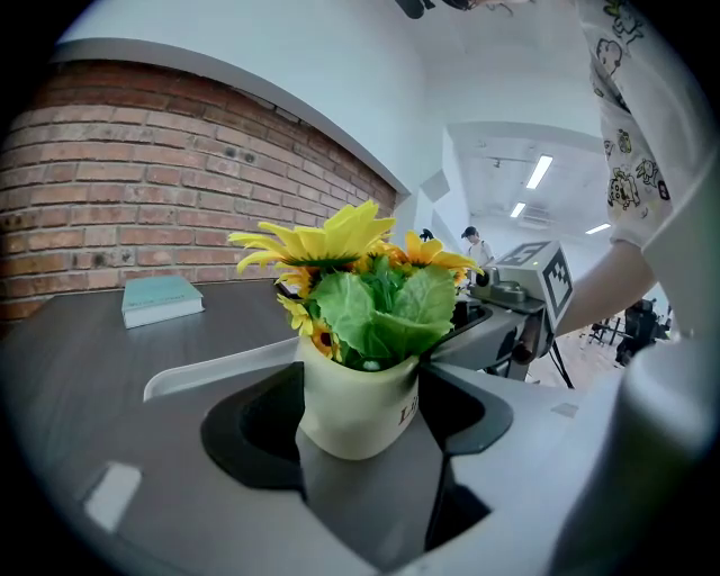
> Depth-wise, how much farther is pixel (385, 133) than pixel (210, 240) in inches?
Approximately 13.0 inches
> Compute the depth of pixel (267, 206) in camera coordinates. [inches]
Approximately 21.4 inches
> What distance separates pixel (498, 286) from pixel (267, 206) in inches?
Approximately 27.3 inches
> Checking: how far is pixel (494, 239) from my camera right now in inches?
Approximately 182.8 inches
> Taking 10 inches as the threshold, is pixel (498, 286) beyond it from the camera?
No
> what is distance between pixel (494, 239) and pixel (304, 377)
[inches]
Approximately 255.3 inches
> How far does the camera sit from pixel (424, 312) in inches?
Approximately 3.6 inches
> How far into the scene is pixel (304, 377), counting from the camera in inches?
Approximately 3.2 inches
